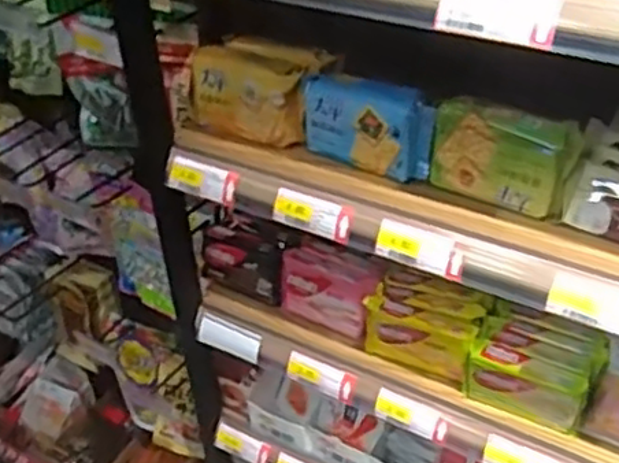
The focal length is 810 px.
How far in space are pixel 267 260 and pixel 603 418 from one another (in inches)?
17.44

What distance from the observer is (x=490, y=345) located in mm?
868

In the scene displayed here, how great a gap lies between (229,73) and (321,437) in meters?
0.505

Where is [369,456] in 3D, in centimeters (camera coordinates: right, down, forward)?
(8.0, 30.2, 107.4)

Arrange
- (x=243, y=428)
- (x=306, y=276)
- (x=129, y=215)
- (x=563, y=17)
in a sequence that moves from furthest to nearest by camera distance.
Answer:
(x=129, y=215)
(x=243, y=428)
(x=306, y=276)
(x=563, y=17)

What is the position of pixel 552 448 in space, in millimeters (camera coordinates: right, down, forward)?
(263, 235, 863)

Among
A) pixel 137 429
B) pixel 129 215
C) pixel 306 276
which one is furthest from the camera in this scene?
pixel 137 429

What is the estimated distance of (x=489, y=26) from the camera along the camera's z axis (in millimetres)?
619

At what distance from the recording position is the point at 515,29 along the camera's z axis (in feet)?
2.005

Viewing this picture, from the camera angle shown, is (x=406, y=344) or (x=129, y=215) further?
(x=129, y=215)

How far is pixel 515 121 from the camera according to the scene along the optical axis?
0.756 meters

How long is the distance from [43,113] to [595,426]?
3.671 feet

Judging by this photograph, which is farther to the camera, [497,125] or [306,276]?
[306,276]

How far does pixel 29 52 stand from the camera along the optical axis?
4.117 feet

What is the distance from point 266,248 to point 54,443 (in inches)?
37.75

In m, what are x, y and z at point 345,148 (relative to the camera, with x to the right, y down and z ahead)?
(0.039, -0.089, 0.869)

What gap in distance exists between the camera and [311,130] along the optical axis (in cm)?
87.7

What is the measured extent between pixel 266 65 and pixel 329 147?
11.3 centimetres

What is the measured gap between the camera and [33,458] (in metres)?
1.793

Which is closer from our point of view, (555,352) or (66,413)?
(555,352)

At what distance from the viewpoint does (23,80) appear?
4.204ft

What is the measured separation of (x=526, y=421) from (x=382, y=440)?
261 mm

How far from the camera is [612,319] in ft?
2.300
